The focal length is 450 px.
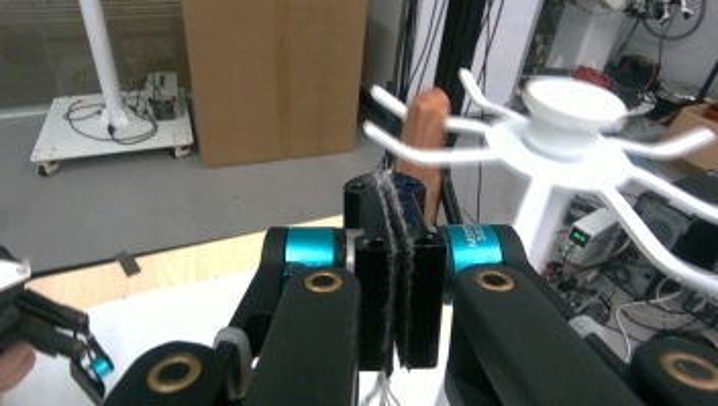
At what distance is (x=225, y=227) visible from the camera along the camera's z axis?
166.3 cm

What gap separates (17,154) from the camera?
1929 mm

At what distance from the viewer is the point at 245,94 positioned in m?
1.839

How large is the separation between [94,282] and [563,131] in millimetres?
680

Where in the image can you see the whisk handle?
[427, 121]

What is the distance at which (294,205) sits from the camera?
5.958 feet

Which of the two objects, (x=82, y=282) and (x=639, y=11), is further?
(x=639, y=11)

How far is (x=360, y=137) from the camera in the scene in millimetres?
2319

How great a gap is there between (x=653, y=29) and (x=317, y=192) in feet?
8.257

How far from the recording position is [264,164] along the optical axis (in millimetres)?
2035

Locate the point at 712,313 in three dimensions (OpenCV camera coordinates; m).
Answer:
(1.122, 0.350, 1.474)

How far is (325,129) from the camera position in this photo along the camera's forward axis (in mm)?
2083

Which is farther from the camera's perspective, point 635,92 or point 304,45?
point 635,92

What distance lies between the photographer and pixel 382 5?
7.082 ft

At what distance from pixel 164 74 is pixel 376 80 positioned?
3.668ft

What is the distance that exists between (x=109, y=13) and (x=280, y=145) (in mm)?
1060

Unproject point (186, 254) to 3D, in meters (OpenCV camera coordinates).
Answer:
(-0.270, 0.080, 0.680)

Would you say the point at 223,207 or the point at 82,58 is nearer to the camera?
the point at 223,207
